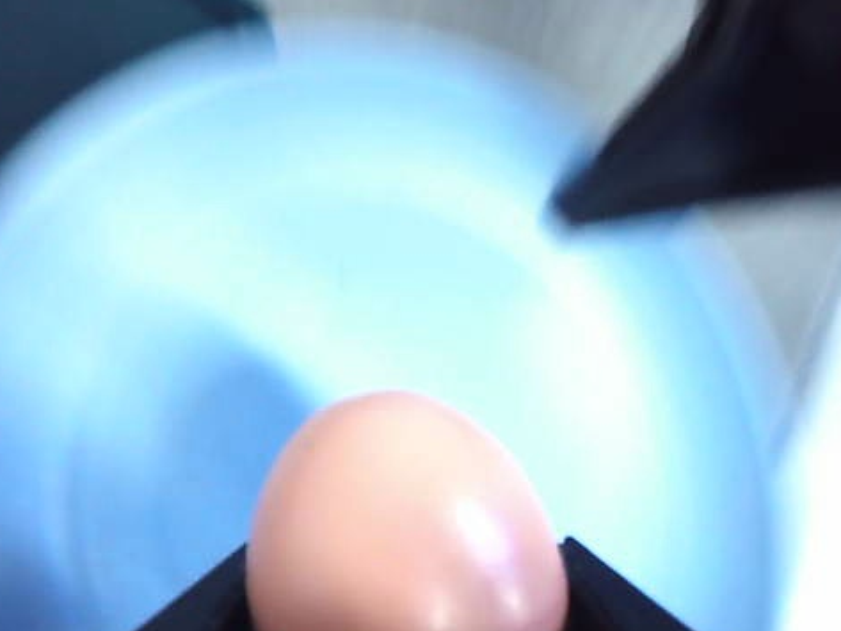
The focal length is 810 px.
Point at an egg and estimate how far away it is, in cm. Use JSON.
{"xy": [411, 589], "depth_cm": 9.1}
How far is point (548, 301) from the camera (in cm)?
25.4
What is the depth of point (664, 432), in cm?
25.8
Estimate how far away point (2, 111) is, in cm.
24.1
